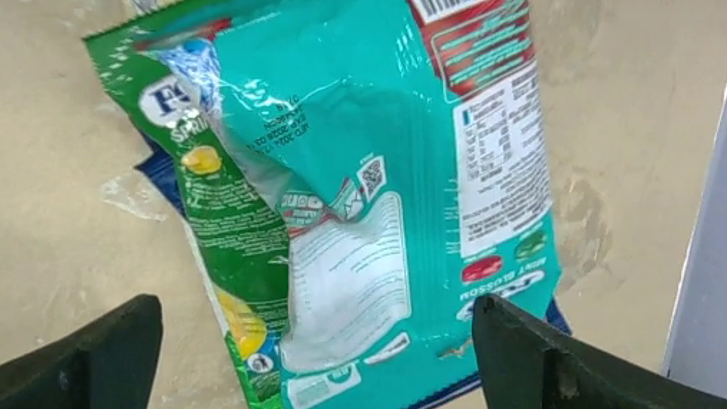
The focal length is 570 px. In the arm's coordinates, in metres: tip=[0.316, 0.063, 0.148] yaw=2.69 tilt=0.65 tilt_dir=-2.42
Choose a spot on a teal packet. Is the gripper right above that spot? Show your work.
Teal packet: at (360, 72)
Going straight down, the gripper lands at: (287, 265)
Gap right in the picture ≈ 0.021 m
Gap up in the picture ≈ 0.059 m
Picture right, in the arm's axes = (cos(yaw), sin(yaw)) = (cos(2.69), sin(2.69)) = (-0.900, 0.436)
Picture up, in the arm's axes = (-sin(yaw), cos(yaw)) = (-0.436, -0.900)
Move = gap right × picture right + gap up × picture up = 0.021 × (-0.900, 0.436) + 0.059 × (-0.436, -0.900) = (-0.045, -0.044) m
Goal = tip + move = (0.316, 0.063) + (-0.045, -0.044) = (0.271, 0.019) m
Length of the move = √((-0.045)² + (-0.044)²) = 0.063 m
Lined up (within 0.02 m)? 0.063 ≥ 0.02, so no
